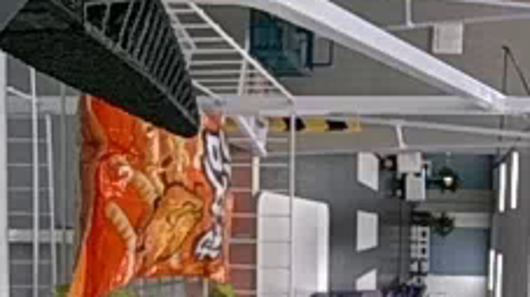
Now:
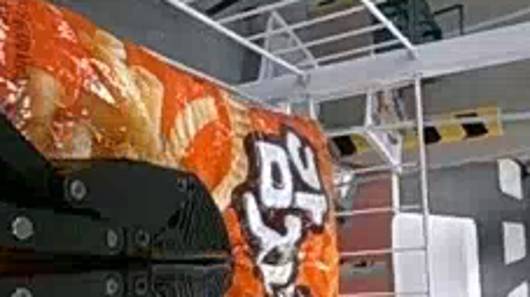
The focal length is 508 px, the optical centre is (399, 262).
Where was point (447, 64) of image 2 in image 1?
[308, 110]
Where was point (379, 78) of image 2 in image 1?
[266, 110]
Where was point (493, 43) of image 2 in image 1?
[335, 104]
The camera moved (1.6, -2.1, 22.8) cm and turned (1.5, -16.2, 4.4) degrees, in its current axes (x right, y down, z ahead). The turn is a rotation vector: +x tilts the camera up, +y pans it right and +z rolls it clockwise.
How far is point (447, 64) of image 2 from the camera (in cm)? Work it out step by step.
In image 1: (308, 110)
Lens distortion: small
With the camera's turn undone = (308, 110) rotated by (-1.5, 16.2, -4.4) degrees = (442, 128)
Disparity in y = 128 - 64 = 64 px
Pixels from centre = 128 - 262 = -134 px
Depth = (focal length * move down - pixels from centre * move ahead) / disparity = (508 * (-2.1) - (-134) * 22.8) / 64 = (-1066.8 - (-3055.2)) / 64 = 1988.4 / 64 = 31.1 cm
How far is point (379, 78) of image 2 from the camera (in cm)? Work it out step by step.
In image 1: (266, 110)
Lens distortion: small
With the camera's turn undone = (266, 110) rotated by (-1.5, 16.2, -4.4) degrees = (403, 134)
Disparity in y = 134 - 78 = 56 px
Pixels from centre = 134 - 262 = -128 px
Depth = (focal length * move down - pixels from centre * move ahead) / disparity = (508 * (-2.1) - (-128) * 22.8) / 56 = (-1066.8 - (-2918.4)) / 56 = 1851.6 / 56 = 33.1 cm
